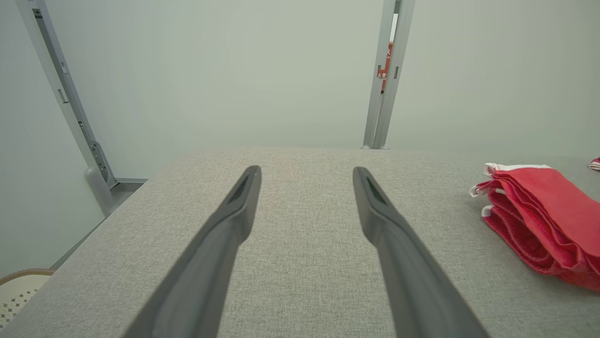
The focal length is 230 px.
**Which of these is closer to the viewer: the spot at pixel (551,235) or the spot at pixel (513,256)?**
The spot at pixel (551,235), I think.

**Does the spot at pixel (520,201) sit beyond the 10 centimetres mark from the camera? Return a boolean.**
True

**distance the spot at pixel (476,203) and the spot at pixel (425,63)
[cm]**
I get 50.7 centimetres.

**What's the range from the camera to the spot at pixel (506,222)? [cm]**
The depth is 24.7 centimetres.

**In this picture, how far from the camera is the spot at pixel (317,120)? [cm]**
Roughly 75.4 centimetres from the viewpoint.

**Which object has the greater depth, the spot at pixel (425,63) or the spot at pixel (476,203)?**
The farther one is the spot at pixel (425,63).

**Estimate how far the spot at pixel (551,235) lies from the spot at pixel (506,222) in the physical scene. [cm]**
That's roughly 4.5 centimetres.

